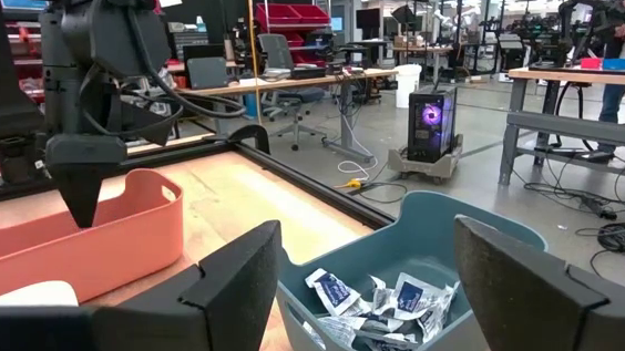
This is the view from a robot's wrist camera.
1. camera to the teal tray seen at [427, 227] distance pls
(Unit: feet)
1.2 ft.
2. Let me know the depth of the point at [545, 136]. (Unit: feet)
9.3 ft.
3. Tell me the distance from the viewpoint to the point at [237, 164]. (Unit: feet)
2.4 ft.
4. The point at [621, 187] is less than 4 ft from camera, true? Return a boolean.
False
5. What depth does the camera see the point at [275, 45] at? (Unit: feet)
11.4 ft.
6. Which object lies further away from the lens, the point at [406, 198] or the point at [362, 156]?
The point at [362, 156].
